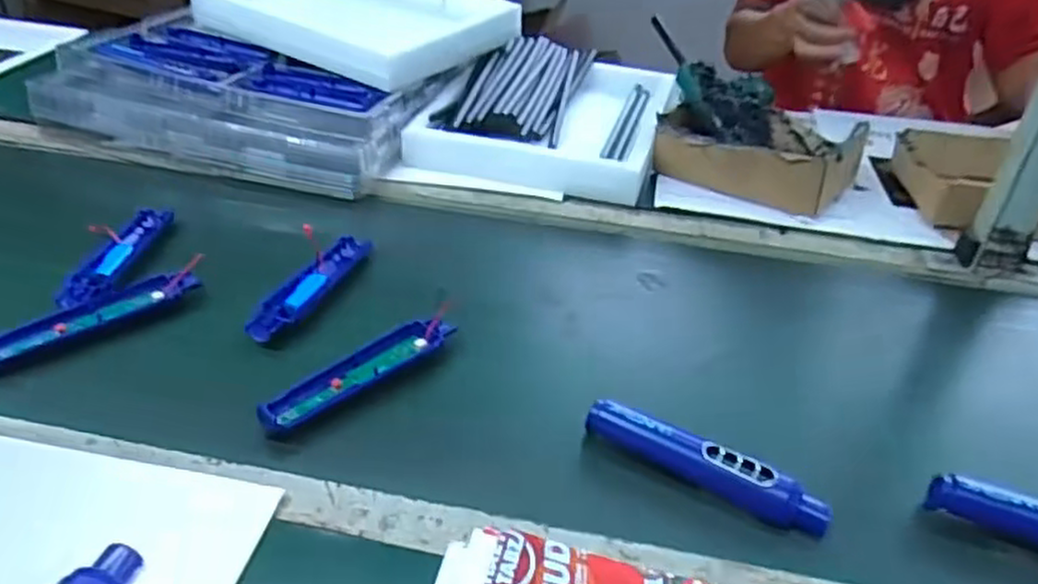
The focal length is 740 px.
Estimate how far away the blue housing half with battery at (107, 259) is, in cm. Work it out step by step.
Endpoints: (149, 208), (57, 308)
True span ≈ 12.8 cm
Span in the image = √((149 - 57)² + (308 - 208)²) = 136 px
Depth = focal length · true span / span in the image = 740 · 12.8 / 136 = 69.6 cm
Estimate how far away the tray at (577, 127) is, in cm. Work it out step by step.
Endpoints: (401, 130), (652, 172)
True span ≈ 34.1 cm
Span in the image = √((652 - 401)² + (172 - 130)²) = 254 px
Depth = focal length · true span / span in the image = 740 · 34.1 / 254 = 99.3 cm
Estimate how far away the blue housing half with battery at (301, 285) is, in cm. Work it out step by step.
Endpoints: (251, 338), (363, 240)
True span ≈ 13.7 cm
Span in the image = √((363 - 251)² + (338 - 240)²) = 149 px
Depth = focal length · true span / span in the image = 740 · 13.7 / 149 = 68.0 cm
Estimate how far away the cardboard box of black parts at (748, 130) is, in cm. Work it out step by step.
Endpoints: (661, 114), (856, 175)
True span ≈ 25.4 cm
Span in the image = √((856 - 661)² + (175 - 114)²) = 204 px
Depth = focal length · true span / span in the image = 740 · 25.4 / 204 = 92.1 cm
